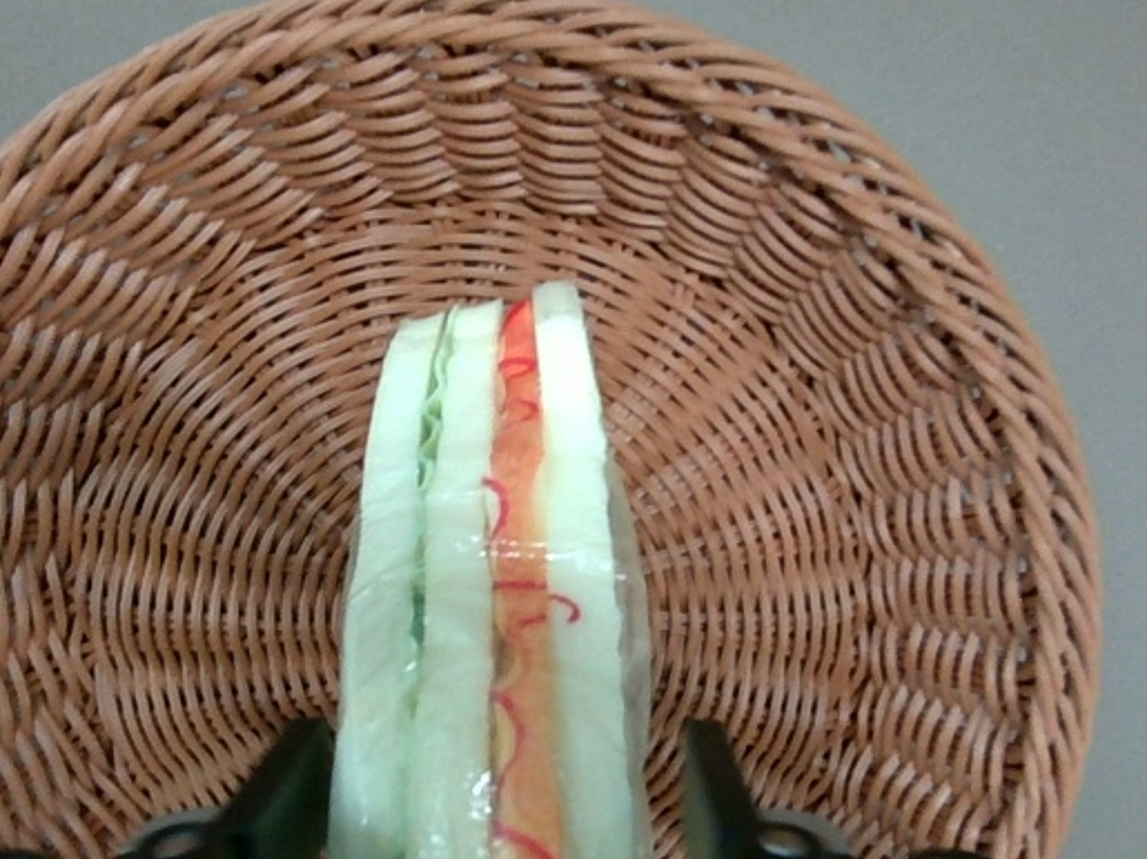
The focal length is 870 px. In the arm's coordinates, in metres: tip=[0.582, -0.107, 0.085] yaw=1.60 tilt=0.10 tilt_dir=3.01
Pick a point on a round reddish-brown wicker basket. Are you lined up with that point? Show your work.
Round reddish-brown wicker basket: pixel (121, 348)
Where the gripper would land: (512, 753)
Offset right in the image ~ -0.103 m
Offset up in the image ~ 0.082 m
Image right, in the arm's axes = (cos(yaw), sin(yaw)) = (cos(1.60), sin(1.60)) = (-0.029, 1.000)
Image up, in the arm's axes = (-sin(yaw), cos(yaw)) = (-1.000, -0.029)
Move = offset right * image right + offset up * image up = -0.103 * (-0.029, 1.000) + 0.082 * (-1.000, -0.029) = (-0.079, -0.105) m
Target = tip + move = (0.582, -0.107) + (-0.079, -0.105) = (0.503, -0.212) m
Distance to move = sqrt((-0.079)**2 + (-0.105)**2) = 0.131 m
Lined up (within 0.02 m)? 0.131 >= 0.02, so no
